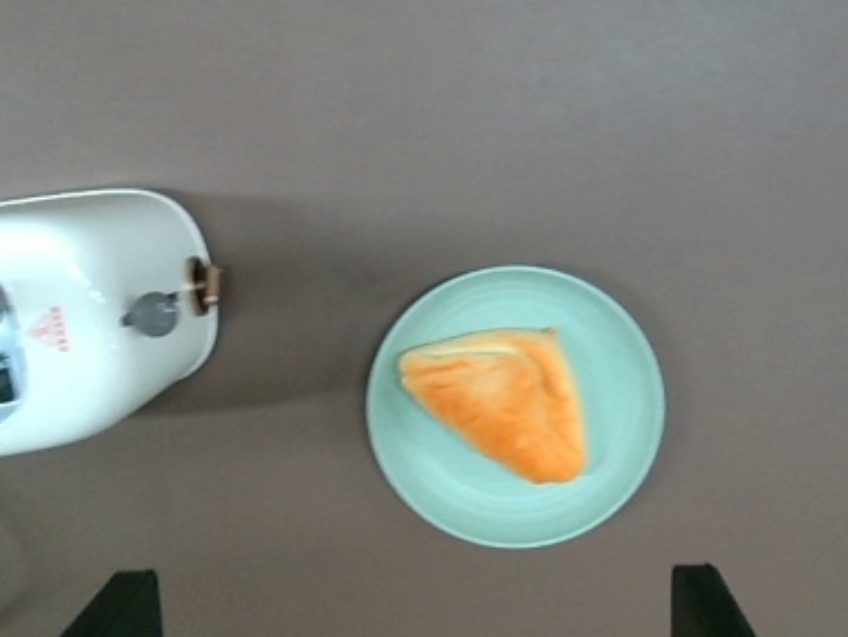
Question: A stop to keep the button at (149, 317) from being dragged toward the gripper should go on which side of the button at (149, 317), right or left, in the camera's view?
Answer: right

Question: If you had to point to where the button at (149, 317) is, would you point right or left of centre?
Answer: left

